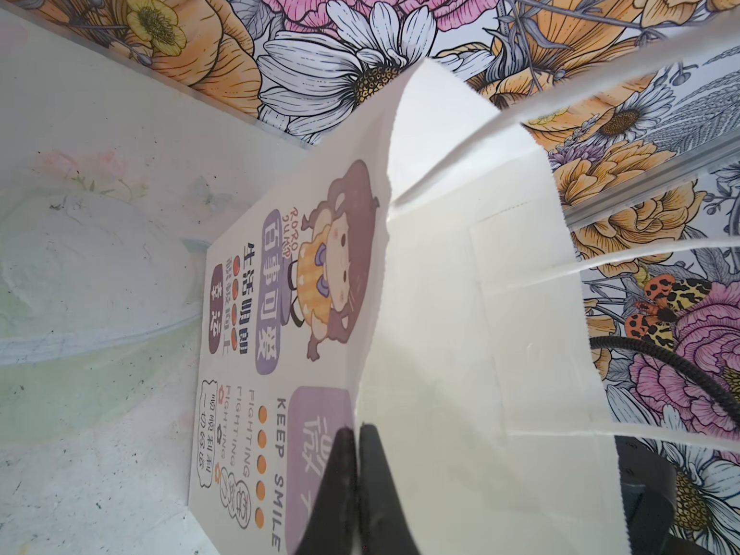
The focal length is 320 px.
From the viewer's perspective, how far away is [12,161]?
260 mm

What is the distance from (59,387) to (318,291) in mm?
254

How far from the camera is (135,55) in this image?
370 millimetres

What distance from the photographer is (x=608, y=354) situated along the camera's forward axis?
710 millimetres

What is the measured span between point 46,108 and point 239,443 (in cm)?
34.7

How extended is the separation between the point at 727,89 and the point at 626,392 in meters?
0.513

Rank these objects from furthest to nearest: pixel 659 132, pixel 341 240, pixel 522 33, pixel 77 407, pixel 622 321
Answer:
pixel 622 321, pixel 659 132, pixel 522 33, pixel 77 407, pixel 341 240

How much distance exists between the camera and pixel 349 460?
81 millimetres

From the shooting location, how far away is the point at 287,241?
15.7 cm

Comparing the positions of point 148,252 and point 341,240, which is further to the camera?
point 148,252

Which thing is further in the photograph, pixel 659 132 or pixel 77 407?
pixel 659 132

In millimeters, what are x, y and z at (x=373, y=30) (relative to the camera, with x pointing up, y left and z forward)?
(272, -4, 372)

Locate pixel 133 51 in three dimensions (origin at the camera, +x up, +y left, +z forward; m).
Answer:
(0.253, 0.282, 0.365)

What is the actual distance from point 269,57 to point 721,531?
96.3 centimetres

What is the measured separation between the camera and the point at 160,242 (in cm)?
31.5

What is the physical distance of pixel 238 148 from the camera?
407mm

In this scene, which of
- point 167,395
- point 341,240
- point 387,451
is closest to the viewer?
point 341,240

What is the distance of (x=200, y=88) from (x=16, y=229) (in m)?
0.265

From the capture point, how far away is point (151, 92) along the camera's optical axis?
356 mm

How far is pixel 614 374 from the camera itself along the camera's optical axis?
0.698 m

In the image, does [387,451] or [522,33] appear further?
[522,33]

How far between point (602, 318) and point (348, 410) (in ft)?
2.649

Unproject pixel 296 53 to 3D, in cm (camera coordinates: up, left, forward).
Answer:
(25.9, 9.1, 38.7)
